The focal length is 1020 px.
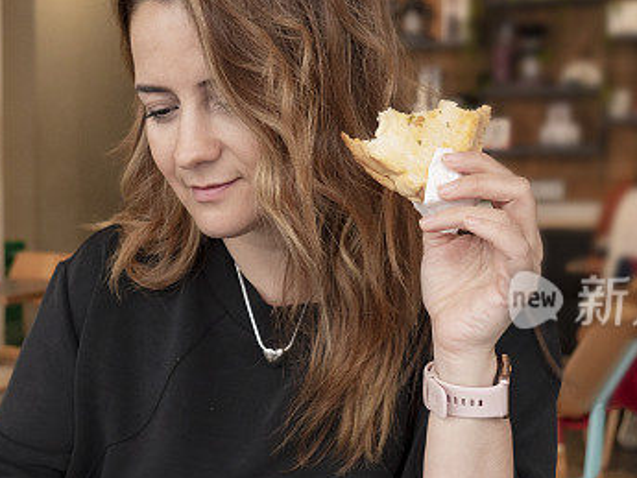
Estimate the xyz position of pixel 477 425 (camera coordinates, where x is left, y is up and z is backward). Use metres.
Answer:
(-0.13, -0.16, -0.87)

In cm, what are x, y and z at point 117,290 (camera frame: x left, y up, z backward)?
(23, -6, -116)

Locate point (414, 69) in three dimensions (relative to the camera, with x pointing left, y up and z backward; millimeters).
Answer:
(-102, 185, -1163)

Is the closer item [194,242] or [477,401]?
[477,401]

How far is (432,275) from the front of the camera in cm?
89

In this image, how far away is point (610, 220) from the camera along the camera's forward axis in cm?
279

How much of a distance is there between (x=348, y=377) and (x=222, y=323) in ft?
0.56

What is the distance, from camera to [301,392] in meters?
1.07

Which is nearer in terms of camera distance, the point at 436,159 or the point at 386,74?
the point at 436,159

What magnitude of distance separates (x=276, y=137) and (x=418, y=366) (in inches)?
10.9

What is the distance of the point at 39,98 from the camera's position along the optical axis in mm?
6298

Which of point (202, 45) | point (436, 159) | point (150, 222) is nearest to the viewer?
point (436, 159)

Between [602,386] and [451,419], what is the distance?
2338mm

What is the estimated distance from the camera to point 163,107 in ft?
3.47

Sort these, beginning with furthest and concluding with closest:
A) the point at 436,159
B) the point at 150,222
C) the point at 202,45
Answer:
the point at 150,222, the point at 202,45, the point at 436,159

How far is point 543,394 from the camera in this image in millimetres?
1008

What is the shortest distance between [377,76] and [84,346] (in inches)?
17.0

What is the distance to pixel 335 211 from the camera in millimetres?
1122

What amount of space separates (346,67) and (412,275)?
0.75ft

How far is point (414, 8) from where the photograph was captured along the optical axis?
266 cm

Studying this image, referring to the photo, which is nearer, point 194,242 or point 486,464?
point 486,464

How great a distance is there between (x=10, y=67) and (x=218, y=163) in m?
5.57

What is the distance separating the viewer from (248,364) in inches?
43.6
